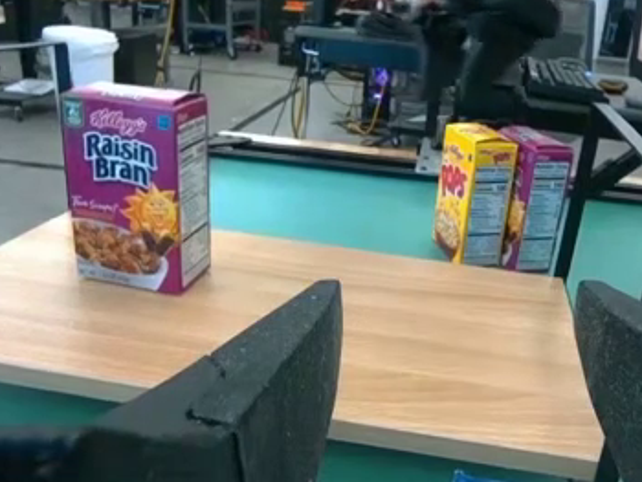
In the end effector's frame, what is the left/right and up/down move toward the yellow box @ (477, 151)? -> right by 47 millimeters / down by 73 millimeters
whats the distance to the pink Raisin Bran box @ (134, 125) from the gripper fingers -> roughly 287 millimeters
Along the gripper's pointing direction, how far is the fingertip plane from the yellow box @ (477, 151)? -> roughly 384 millimeters
